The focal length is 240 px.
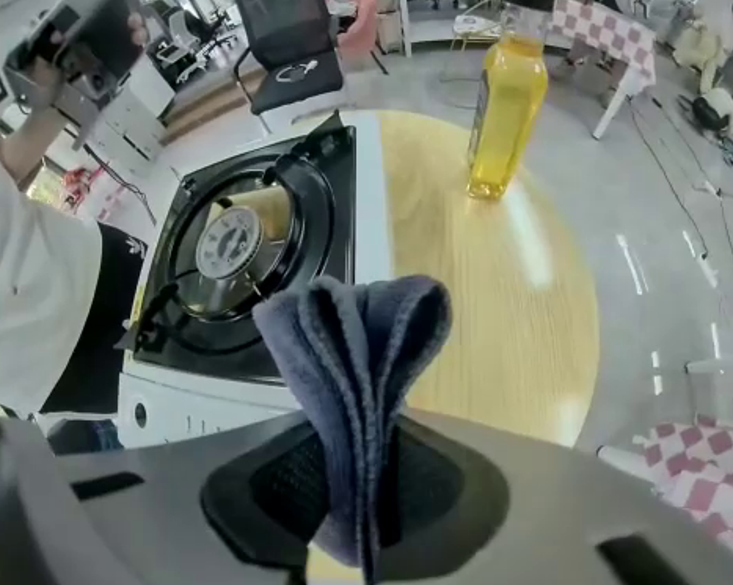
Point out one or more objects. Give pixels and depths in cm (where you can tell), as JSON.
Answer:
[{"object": "cloth", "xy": [360, 348]}, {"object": "bottle", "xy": [504, 105], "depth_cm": 13.5}, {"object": "stove", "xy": [239, 247]}]

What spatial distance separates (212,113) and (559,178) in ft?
9.796

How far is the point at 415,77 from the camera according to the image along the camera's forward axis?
1435mm

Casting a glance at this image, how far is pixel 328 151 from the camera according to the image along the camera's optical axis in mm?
148

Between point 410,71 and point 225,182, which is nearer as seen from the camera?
point 225,182

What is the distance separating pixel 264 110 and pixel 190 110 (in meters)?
2.042

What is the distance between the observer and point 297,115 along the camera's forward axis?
1512 mm

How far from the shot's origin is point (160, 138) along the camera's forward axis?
6.175 ft

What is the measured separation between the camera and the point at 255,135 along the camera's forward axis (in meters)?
1.532

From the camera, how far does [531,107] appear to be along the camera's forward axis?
0.415 ft

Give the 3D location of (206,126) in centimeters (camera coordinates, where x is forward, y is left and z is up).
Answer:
(180.4, 162.6, 169.9)

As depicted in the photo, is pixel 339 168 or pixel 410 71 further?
pixel 410 71

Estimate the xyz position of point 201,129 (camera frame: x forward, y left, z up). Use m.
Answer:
(1.809, 1.684, 1.677)

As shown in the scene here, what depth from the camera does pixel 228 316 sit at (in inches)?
5.17

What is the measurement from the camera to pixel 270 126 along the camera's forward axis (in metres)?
1.538

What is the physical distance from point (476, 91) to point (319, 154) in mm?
1931

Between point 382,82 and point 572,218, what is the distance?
5.459 feet
